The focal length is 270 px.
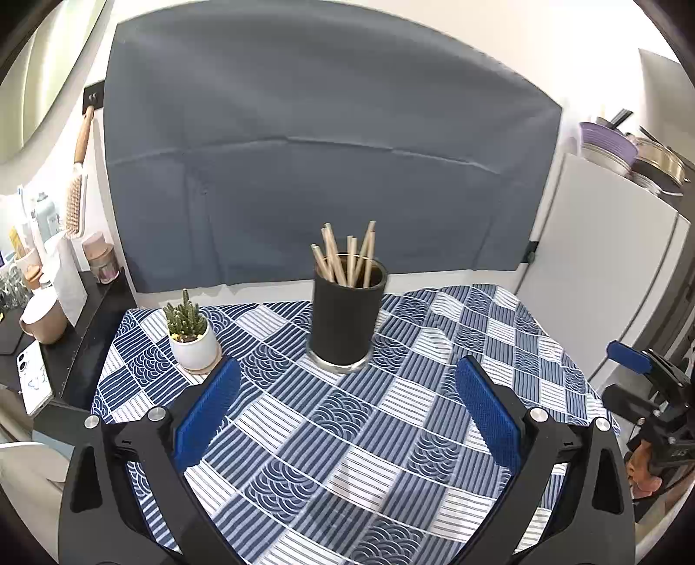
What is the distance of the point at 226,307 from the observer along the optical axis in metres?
0.493

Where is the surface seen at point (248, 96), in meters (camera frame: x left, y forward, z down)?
(0.166, 0.357, -0.320)

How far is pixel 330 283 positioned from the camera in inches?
13.35

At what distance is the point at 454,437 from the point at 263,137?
0.582m

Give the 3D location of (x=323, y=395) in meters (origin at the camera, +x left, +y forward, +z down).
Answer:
(0.032, 0.371, 0.170)

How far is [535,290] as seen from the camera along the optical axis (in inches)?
31.39

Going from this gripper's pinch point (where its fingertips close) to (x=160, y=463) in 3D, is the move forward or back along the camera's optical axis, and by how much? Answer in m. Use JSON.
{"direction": "back", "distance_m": 0.087}

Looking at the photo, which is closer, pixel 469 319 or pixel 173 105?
pixel 173 105

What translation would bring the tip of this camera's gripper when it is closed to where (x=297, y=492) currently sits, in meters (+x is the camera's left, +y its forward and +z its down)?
(0.056, 0.110, 0.216)

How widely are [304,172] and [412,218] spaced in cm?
26.8

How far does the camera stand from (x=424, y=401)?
378mm

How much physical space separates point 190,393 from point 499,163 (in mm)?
744

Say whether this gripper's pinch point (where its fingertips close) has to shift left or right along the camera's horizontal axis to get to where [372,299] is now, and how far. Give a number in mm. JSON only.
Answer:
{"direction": "right", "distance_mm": 38}

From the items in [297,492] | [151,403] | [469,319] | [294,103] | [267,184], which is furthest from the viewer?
[469,319]

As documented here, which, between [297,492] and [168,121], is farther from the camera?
[168,121]

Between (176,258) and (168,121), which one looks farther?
(176,258)

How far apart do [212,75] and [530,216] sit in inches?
36.15

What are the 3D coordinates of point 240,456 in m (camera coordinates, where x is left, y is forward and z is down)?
(0.132, 0.266, 0.223)

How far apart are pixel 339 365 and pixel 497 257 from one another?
630 millimetres

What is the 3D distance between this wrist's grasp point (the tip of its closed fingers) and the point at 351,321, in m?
0.235

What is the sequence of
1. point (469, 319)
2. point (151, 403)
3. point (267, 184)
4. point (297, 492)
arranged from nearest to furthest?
point (297, 492), point (151, 403), point (267, 184), point (469, 319)

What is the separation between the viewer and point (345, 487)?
0.831 ft

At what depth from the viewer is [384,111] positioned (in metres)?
0.430

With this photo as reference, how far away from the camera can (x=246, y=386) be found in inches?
14.21

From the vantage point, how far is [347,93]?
39.7cm

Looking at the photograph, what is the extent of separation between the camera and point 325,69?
14.19 inches

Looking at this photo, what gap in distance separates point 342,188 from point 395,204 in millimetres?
127
